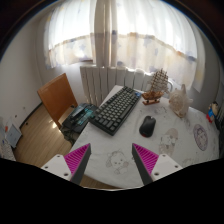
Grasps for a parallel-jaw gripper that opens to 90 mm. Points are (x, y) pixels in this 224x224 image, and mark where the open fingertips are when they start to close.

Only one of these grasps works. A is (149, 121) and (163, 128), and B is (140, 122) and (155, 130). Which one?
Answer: B

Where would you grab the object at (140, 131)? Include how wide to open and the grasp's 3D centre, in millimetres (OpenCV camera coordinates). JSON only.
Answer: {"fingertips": [[140, 122], [155, 130]], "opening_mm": 86, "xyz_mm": [170, 70, 388]}

